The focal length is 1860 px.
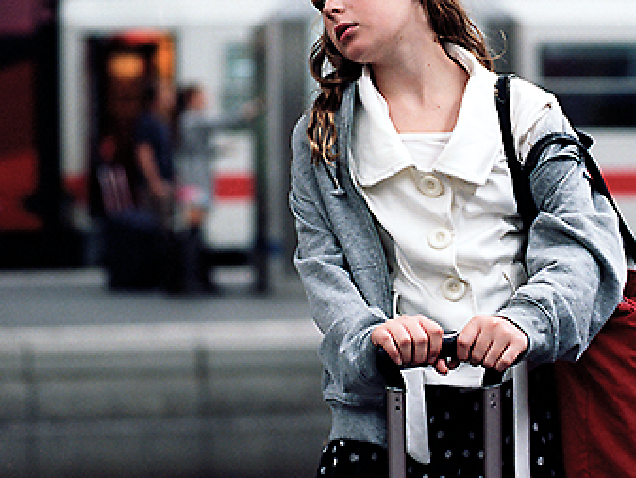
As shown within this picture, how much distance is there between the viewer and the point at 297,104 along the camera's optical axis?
1333cm

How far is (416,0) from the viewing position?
2.72m

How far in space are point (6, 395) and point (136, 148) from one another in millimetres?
7448

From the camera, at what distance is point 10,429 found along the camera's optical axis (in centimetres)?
880

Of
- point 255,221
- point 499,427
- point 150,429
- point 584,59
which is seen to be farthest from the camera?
point 584,59

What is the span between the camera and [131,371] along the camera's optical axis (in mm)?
8894

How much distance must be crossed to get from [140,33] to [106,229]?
2.69 m

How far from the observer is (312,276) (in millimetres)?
2661

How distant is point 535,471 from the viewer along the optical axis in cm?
276

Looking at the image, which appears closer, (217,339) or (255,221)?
(217,339)

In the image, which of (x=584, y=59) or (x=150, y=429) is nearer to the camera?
(x=150, y=429)

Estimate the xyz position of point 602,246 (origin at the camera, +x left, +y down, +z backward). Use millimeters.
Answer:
(-405, 11, -2623)

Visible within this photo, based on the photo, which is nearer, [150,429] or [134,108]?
[150,429]

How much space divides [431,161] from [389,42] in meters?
0.18

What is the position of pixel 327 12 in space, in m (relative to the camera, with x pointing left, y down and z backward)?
(-0.01, -0.33, -2.66)

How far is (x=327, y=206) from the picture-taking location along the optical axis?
2.70 m

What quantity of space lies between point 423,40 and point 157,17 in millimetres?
14302

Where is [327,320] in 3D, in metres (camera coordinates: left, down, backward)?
(-0.01, 0.11, -2.62)

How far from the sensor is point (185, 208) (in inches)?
561

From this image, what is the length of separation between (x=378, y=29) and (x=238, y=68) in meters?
14.0

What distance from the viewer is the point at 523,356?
250 centimetres

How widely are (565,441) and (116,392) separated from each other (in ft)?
20.8

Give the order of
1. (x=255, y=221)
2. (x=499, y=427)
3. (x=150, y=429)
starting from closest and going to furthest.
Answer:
(x=499, y=427) → (x=150, y=429) → (x=255, y=221)
